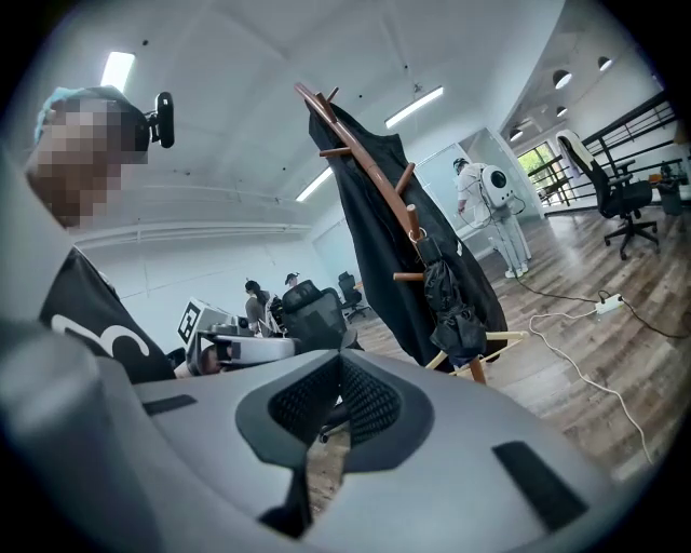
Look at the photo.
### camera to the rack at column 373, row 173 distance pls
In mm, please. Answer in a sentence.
The depth of the rack at column 373, row 173 is 366 millimeters.

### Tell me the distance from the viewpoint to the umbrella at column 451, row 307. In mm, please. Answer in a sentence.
The umbrella at column 451, row 307 appears at a camera distance of 280 millimeters.

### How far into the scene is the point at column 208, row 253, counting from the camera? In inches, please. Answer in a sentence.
From where the picture was taken, the point at column 208, row 253 is about 96.7 inches away.

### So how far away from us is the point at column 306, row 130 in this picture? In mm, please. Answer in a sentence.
The point at column 306, row 130 appears at a camera distance of 2367 millimeters.

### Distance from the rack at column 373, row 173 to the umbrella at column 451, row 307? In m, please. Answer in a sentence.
From the umbrella at column 451, row 307 to the rack at column 373, row 173 it is 0.354 meters.

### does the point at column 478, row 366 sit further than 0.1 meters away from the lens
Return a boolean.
True

